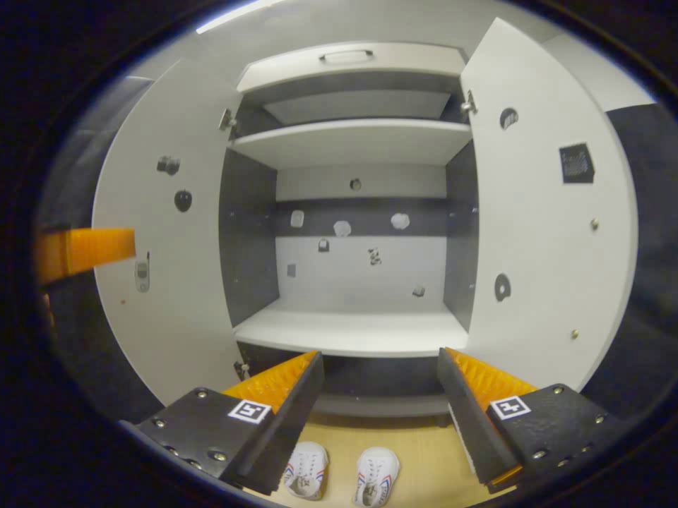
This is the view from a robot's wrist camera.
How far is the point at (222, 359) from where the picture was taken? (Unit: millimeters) 361 mm
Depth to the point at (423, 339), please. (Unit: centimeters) 39.4 cm
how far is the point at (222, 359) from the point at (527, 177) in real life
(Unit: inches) 22.3 in
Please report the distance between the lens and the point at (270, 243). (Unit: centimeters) 63.1 cm
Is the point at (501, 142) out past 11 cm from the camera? Yes
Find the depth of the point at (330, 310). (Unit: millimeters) 586 mm
